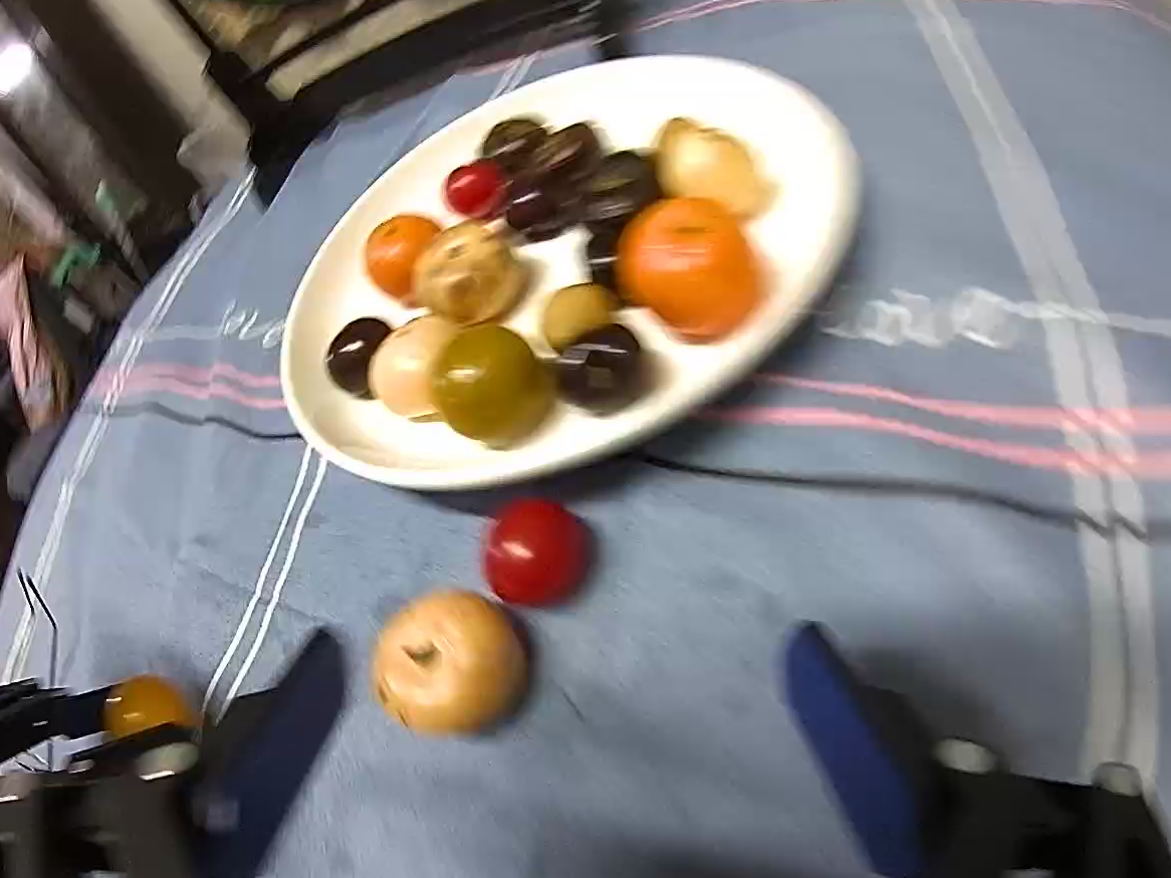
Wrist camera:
What is the distance between the camera and the pale beige speckled round fruit? A rough figure will do. Write numbers in words.
Six inches.

What is the distance between the camera and the small glossy red tomato? A rough figure will do. Write numbers in words.
Seven inches.

What is the distance between the camera and the oval white plate? A rough figure will do. Write numbers in words.
Eight inches.

From the small glossy red tomato at pixel (537, 551), how far is the oval white plate at pixel (818, 142)? A rough figure will do. Write numbers in words.
Seven inches.

check: width of the small glossy red tomato < 3 inches? (yes/no)
Yes.

